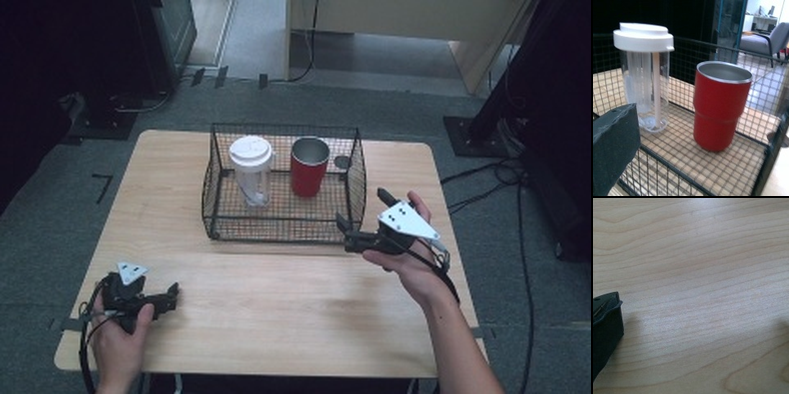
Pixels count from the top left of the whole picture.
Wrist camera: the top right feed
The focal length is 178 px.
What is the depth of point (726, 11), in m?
1.570
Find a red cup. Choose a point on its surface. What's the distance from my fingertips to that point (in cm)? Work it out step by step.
Where the fingertips would meet: at (725, 108), depth ≈ 11.2 cm
Red cup: at (722, 105), depth ≈ 24.5 cm
Ahead = object depth − fingertip depth = 24.5 − 11.2 = 13.3 cm
Right of the fingertips ≈ 0.7 cm
Down from the fingertips ≈ 0.4 cm
Total distance = √(ahead² + right² + down²) = √(13.3² + 0.7² + 0.4²) = 13.3 cm
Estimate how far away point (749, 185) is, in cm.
25.5
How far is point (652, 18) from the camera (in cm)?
138.7
